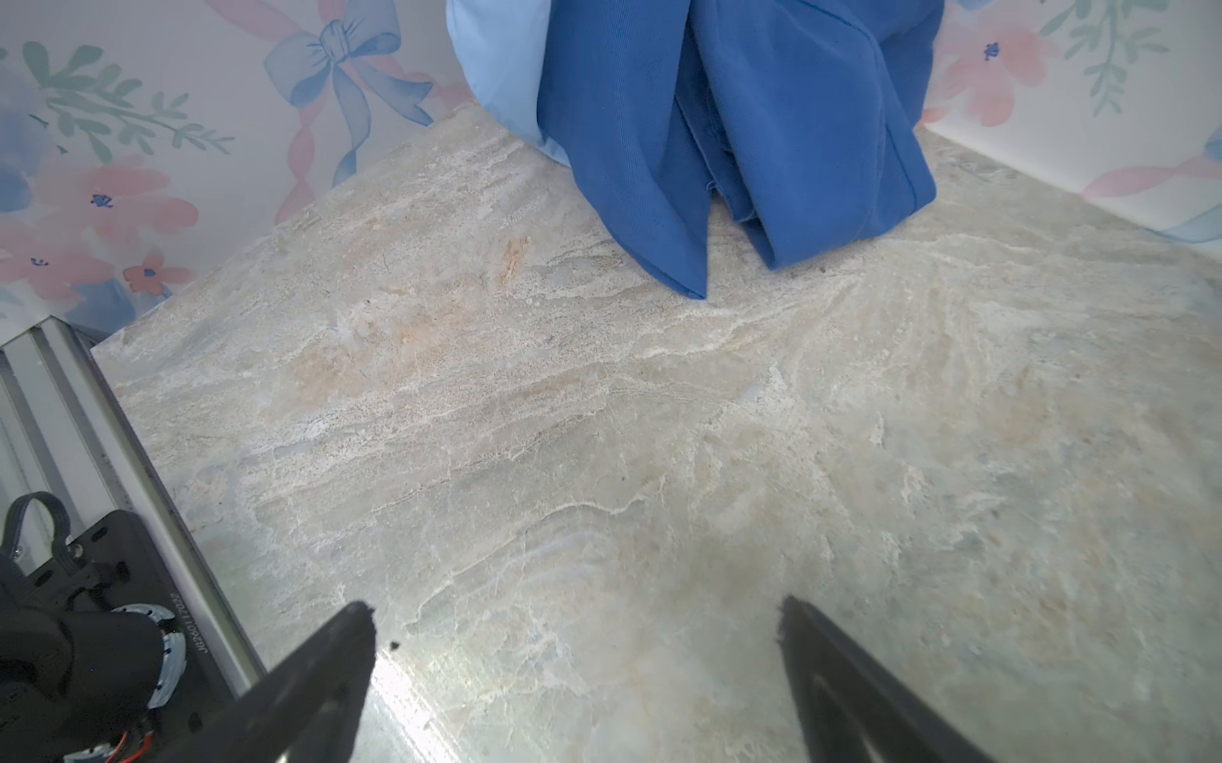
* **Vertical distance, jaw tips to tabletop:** 191 millimetres
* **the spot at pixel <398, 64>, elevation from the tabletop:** 30 millimetres
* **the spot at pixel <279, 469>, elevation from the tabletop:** 0 millimetres
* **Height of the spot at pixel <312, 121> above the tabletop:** 26 millimetres
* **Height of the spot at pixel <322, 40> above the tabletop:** 79 millimetres
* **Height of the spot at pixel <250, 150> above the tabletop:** 33 millimetres
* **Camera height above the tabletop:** 298 millimetres
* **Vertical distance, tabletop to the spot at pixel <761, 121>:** 89 millimetres
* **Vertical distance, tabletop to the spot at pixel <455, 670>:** 0 millimetres
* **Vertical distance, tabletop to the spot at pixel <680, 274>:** 24 millimetres
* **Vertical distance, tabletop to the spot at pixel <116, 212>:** 46 millimetres
